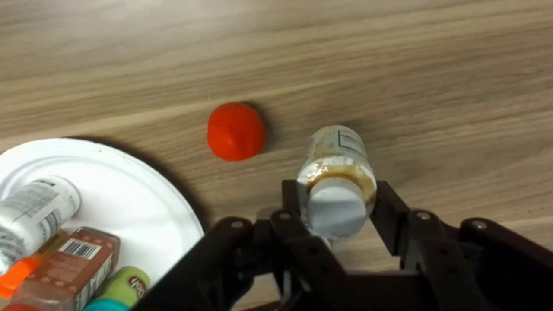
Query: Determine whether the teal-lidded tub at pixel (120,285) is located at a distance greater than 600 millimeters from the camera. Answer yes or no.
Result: No.
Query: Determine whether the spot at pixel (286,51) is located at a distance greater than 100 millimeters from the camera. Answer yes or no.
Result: Yes.
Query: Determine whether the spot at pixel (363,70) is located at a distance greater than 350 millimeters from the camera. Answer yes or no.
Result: No.
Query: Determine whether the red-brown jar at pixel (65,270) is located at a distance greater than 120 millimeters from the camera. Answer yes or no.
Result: Yes.
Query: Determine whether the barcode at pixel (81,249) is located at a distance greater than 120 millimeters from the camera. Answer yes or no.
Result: Yes.
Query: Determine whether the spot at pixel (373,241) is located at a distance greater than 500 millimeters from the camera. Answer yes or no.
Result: No.
